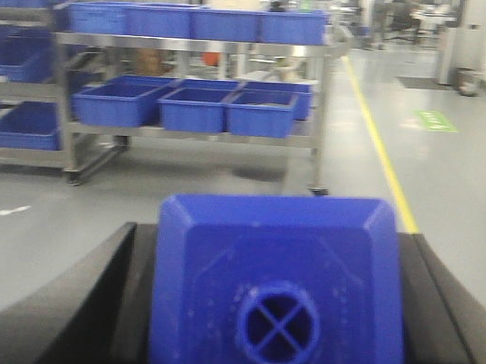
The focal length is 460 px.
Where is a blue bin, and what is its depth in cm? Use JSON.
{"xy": [277, 296], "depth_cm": 7.9}
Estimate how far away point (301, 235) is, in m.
0.081
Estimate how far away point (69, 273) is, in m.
0.088
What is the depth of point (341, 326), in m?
0.080
